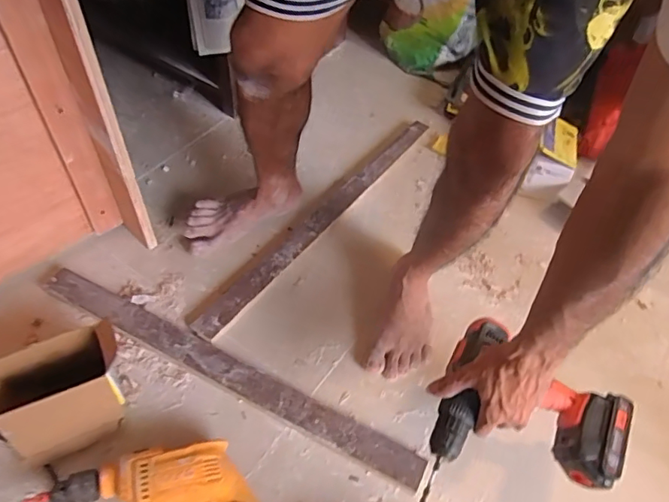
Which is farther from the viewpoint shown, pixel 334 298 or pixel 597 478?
pixel 334 298

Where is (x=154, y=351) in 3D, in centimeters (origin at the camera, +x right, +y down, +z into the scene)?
(-30.2, 16.8, 85.6)

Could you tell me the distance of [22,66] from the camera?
0.719 metres

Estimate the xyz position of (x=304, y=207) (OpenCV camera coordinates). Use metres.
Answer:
(-0.064, -0.090, 1.067)

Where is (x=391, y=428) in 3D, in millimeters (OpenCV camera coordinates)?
(88, 274, 787)

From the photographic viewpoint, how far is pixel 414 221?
1088mm

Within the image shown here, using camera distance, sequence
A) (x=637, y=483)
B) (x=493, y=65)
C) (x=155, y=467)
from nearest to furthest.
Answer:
(x=493, y=65) → (x=155, y=467) → (x=637, y=483)

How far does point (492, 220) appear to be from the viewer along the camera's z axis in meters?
0.646

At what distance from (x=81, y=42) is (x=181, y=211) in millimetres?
477

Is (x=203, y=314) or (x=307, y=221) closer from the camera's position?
(x=203, y=314)

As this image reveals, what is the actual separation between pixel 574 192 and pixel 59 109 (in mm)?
978

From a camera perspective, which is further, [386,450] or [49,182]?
[49,182]

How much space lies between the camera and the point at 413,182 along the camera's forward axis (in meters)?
1.163

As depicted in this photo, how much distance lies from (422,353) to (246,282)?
1.105 feet

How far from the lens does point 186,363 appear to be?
82.3 centimetres

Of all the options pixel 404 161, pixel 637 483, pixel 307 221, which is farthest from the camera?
pixel 404 161

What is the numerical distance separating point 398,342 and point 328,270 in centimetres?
21.4

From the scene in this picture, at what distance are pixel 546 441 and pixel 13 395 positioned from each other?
0.792 meters

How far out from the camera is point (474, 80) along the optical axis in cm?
50.7

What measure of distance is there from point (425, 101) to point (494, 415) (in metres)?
1.018

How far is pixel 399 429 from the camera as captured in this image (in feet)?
2.589

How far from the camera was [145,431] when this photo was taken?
2.561 ft

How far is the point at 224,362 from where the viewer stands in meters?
0.829
